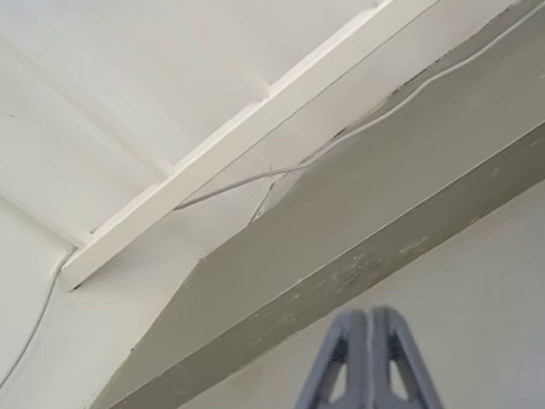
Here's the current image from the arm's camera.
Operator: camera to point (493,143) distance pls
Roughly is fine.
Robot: 71 cm
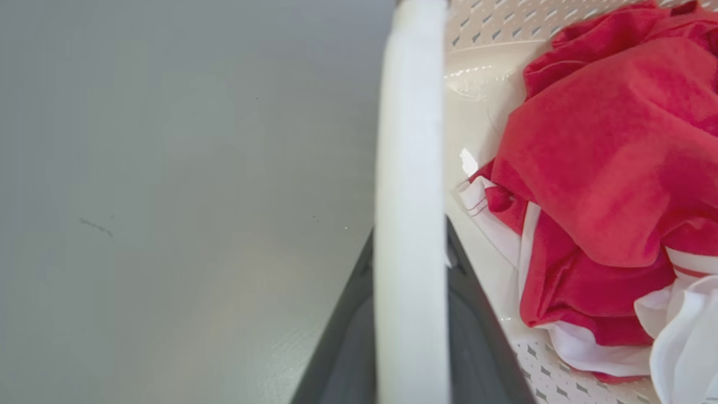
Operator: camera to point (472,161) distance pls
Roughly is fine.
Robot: 20 cm
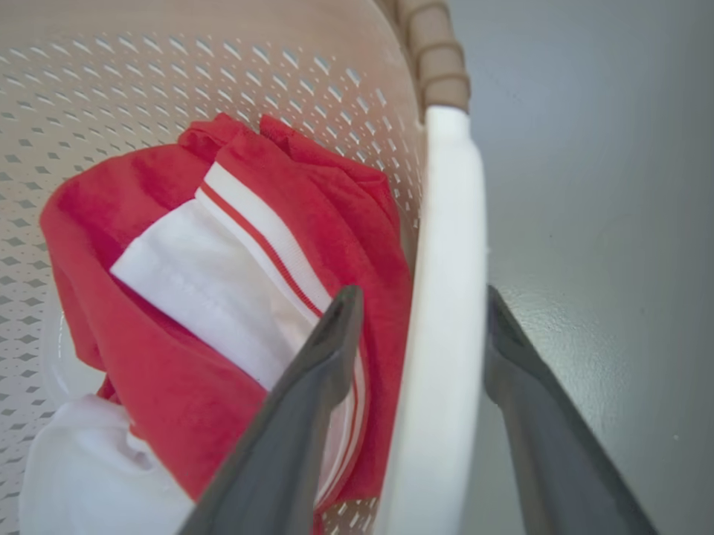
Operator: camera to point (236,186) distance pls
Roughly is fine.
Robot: 18 cm
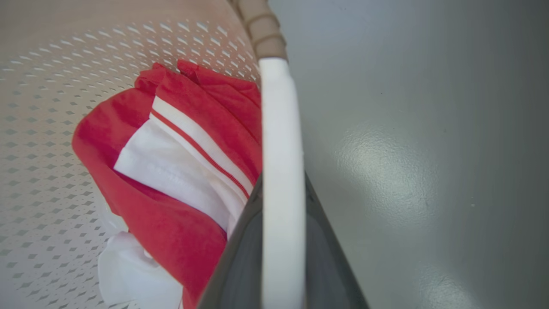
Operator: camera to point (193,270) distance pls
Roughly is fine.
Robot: 13 cm
